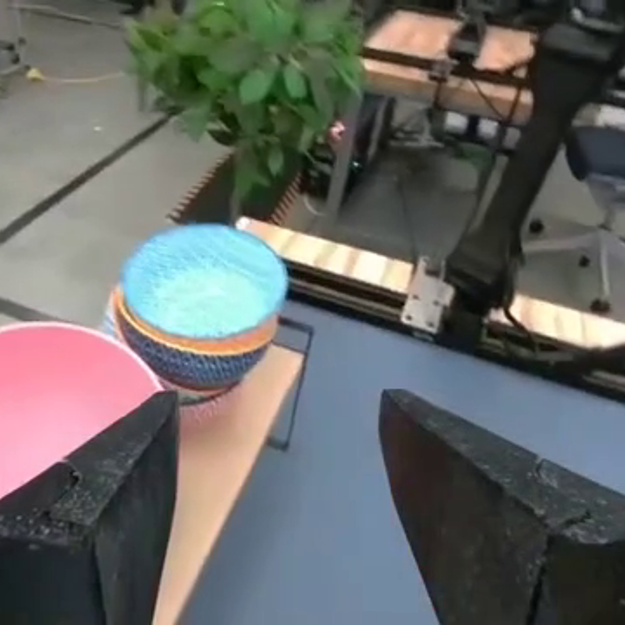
Along the camera's viewing axis, the pink bowl @ (7, 436) is 36 cm out.
For the TCP to aim directly at the pink bowl @ (7, 436), the required in-plane correction is 15 cm left and 14 cm down.
The bright blue bowl @ (205, 289) lies to the gripper's left.
